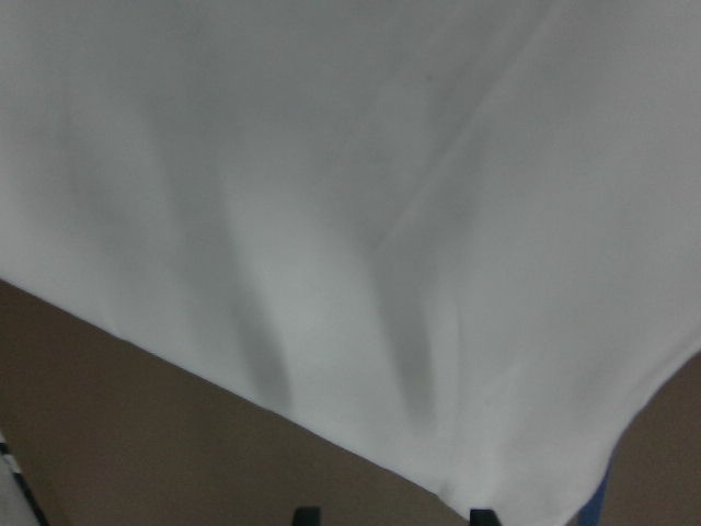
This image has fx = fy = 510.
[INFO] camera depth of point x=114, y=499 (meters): 0.234
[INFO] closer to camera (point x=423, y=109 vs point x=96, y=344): point x=423, y=109
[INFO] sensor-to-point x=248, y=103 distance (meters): 0.167
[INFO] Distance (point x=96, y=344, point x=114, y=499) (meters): 0.085
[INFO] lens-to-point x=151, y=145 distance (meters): 0.172
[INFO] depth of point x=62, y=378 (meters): 0.206
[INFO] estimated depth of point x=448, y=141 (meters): 0.173
